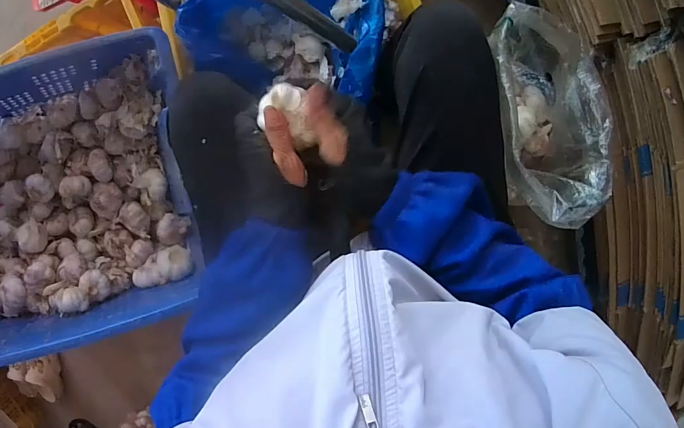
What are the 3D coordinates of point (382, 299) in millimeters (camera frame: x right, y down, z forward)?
(28, 56, 260)

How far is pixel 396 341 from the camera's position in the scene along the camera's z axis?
0.24 metres

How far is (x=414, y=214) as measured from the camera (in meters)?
0.34

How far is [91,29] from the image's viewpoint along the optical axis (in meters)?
0.59

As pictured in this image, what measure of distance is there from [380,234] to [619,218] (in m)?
0.60

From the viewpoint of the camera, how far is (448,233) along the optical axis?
1.142 ft

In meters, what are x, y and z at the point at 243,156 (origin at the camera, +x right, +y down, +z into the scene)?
(-0.086, -0.051, 0.340)

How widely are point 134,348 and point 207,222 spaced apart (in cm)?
77.6

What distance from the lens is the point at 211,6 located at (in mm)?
471

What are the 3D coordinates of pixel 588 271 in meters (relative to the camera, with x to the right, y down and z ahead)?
(0.584, 0.132, 0.792)

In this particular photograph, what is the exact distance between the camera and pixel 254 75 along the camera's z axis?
0.53m

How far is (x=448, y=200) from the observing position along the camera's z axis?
34.2 centimetres

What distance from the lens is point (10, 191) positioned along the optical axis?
1.742ft

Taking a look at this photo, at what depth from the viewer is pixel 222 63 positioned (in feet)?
1.71
